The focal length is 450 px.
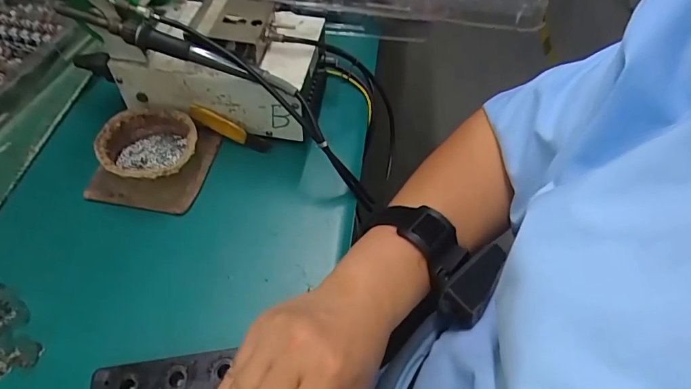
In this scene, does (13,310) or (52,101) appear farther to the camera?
(52,101)

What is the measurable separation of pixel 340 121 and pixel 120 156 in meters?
0.210

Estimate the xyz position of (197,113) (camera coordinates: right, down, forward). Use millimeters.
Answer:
(-141, -77, 433)

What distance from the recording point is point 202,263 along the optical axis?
1.199 feet

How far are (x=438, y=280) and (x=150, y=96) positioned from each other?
314 mm

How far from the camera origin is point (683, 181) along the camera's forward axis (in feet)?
0.595

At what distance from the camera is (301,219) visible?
407mm

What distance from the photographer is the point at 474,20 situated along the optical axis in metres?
0.500

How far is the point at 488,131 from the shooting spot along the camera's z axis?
0.368 metres

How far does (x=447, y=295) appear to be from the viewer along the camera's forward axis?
316 millimetres

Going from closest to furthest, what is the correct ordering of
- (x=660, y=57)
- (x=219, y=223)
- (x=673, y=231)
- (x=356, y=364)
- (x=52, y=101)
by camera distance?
1. (x=673, y=231)
2. (x=660, y=57)
3. (x=356, y=364)
4. (x=219, y=223)
5. (x=52, y=101)

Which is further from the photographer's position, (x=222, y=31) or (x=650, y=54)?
(x=222, y=31)

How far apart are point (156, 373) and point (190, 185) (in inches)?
6.52

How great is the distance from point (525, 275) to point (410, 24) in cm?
39.0

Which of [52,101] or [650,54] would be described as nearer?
[650,54]

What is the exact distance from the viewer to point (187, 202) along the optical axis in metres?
0.398

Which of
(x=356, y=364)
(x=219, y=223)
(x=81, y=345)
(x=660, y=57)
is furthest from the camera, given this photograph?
(x=219, y=223)

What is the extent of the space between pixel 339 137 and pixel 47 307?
277 mm

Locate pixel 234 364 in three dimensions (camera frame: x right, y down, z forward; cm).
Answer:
(-6.8, 10.4, 27.9)

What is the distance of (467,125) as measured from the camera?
39.1 cm

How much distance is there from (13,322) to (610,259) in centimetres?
38.5

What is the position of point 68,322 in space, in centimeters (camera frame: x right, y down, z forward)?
(-20.4, 9.4, 33.5)

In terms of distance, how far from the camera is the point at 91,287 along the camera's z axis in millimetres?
349
